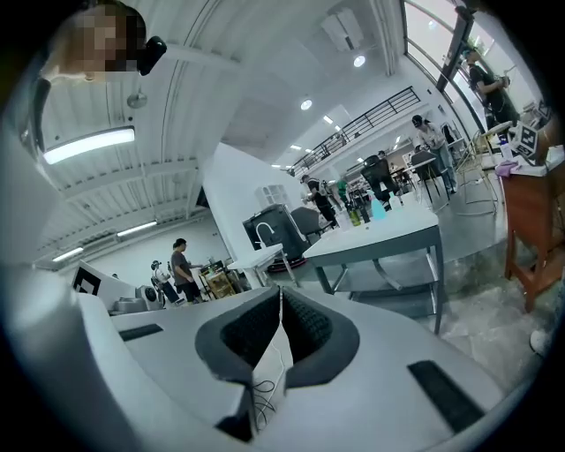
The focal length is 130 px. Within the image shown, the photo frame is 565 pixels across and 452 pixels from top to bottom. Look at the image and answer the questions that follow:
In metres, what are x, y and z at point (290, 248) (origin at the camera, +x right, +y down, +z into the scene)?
(0.107, 0.393, 1.982)

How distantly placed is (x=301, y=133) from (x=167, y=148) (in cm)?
609.8

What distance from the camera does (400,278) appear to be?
0.611 m

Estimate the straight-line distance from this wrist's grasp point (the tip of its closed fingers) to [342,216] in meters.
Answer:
0.904

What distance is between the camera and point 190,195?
2.924 m

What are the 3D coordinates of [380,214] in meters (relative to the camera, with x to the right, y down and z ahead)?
(0.600, -0.047, 0.717)

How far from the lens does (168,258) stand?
3502 millimetres

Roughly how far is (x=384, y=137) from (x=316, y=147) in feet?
10.483

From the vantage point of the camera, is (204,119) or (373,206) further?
(204,119)

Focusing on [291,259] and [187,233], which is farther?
[187,233]

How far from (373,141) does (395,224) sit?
6114 mm

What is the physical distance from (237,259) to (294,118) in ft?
22.432

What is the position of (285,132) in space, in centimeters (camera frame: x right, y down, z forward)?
(13.8, -465.6, 615.3)

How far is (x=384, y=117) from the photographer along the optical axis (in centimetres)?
375.8

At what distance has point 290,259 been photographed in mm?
2018

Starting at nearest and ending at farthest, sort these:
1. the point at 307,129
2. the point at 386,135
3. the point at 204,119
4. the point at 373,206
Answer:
the point at 373,206
the point at 204,119
the point at 386,135
the point at 307,129

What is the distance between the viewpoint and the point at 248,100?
4039 mm

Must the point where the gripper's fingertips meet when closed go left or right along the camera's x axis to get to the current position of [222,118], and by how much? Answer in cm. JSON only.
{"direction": "left", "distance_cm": 82.4}

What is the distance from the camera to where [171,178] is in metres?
2.282

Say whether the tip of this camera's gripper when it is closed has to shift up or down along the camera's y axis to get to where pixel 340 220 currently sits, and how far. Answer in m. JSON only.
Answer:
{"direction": "up", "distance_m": 0.069}

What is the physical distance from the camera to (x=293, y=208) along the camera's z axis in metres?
4.181

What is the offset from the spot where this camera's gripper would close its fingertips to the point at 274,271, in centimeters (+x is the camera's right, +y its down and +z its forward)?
(-13.8, 75.3, 200.5)

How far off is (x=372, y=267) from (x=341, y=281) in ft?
0.876

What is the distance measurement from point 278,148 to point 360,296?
24.919 feet

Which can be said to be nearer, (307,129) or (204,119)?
(204,119)

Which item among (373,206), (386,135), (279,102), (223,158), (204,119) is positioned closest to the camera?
(373,206)

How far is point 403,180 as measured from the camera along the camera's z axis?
393.1cm
